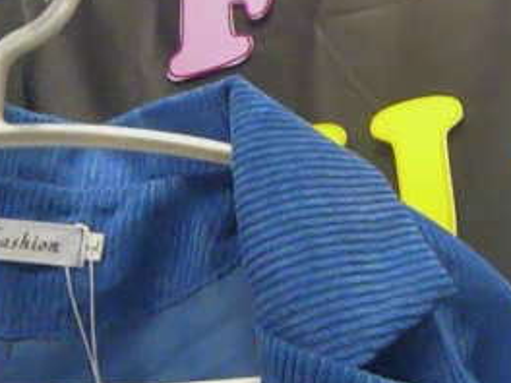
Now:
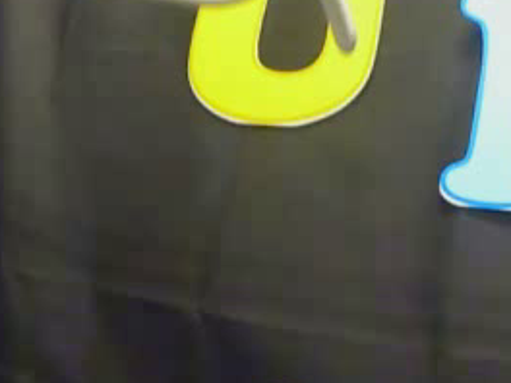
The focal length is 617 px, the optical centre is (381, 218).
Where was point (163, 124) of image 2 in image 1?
hidden
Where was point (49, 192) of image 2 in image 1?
out of view
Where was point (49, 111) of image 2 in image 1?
hidden
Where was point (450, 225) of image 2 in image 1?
out of view
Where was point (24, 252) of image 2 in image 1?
out of view
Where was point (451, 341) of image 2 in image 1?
out of view
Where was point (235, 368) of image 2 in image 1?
out of view
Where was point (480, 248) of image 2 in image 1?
out of view
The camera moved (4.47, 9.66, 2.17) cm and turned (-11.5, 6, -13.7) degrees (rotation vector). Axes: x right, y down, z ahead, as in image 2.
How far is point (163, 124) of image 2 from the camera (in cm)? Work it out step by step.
Match in image 1: hidden, so can't triangulate
Estimated depth ≈ 79.1 cm
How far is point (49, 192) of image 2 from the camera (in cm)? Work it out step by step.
Match in image 1: out of view, so can't triangulate
Estimated depth ≈ 81.8 cm
